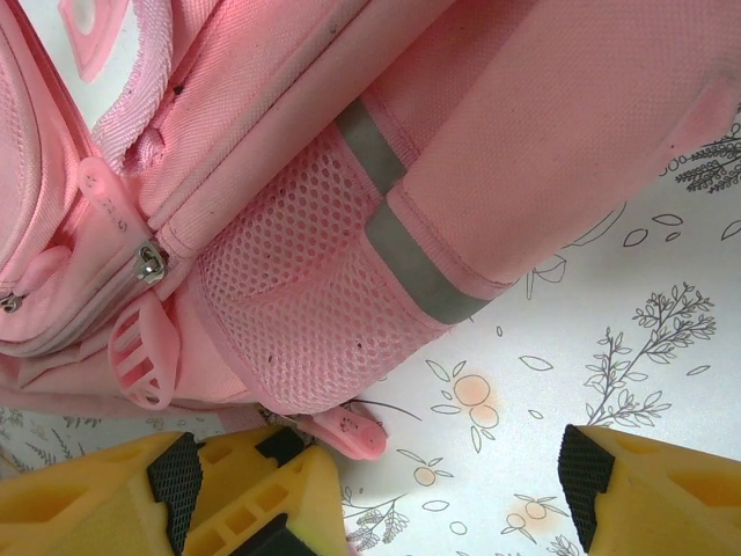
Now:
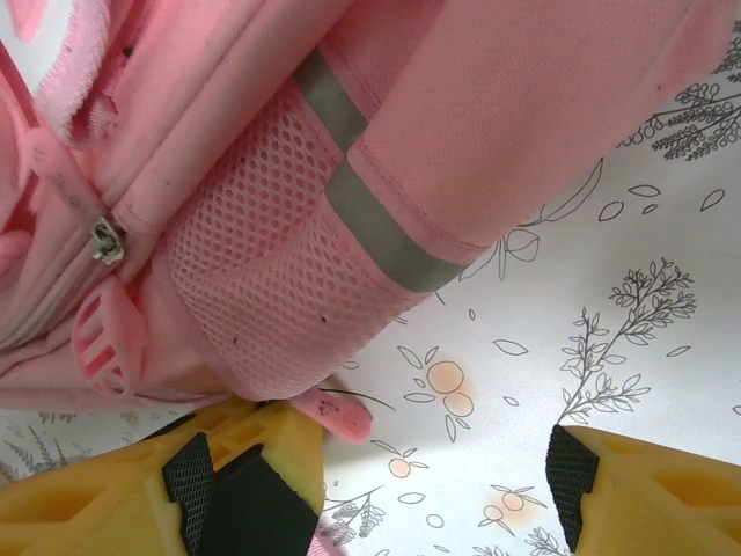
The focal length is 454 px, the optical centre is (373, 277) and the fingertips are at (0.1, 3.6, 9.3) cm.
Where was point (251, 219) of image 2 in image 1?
[288, 247]
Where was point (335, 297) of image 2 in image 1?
[371, 326]
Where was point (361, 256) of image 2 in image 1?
[398, 291]
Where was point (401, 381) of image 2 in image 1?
[428, 393]
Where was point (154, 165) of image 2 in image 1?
[200, 195]
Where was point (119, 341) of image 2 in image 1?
[157, 354]
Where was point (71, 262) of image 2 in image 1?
[111, 279]
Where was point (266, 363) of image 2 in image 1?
[300, 381]
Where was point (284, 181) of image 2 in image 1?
[321, 213]
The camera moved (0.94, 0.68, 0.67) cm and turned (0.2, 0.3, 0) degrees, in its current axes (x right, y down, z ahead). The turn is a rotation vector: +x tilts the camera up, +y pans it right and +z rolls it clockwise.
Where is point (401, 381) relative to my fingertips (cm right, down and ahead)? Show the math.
Same point in image 1: (428, 393)
Lens distortion: small
With the camera's turn undone = (428, 393) rotated by (-0.2, -0.3, 0) degrees = (426, 395)
Shift in x = 426 - 401 = 25 px
Pixels from centre = 426 - 373 = 53 px
Depth = (focal length * move right - pixels from centre * move ahead) / shift = (454 * 0.94 - 53 * 0.67) / 25 = (426.76 - 35.51) / 25 = 391.25 / 25 = 15.7 cm
Right of the camera = (x - centre x) * depth / focal length = (401 - 373) * 15.7 / 454 = 1.0 cm
Down from the camera = (y - centre y) * depth / focal length = (381 - 277) * 15.7 / 454 = 3.6 cm
From the fingertips = (right, down, depth) - fingertips = (1.0, 3.6, 15.7) - (0.1, 3.6, 9.3) = (0.9, 0.0, 6.4) cm
Would closing now pinch that exact spot? no
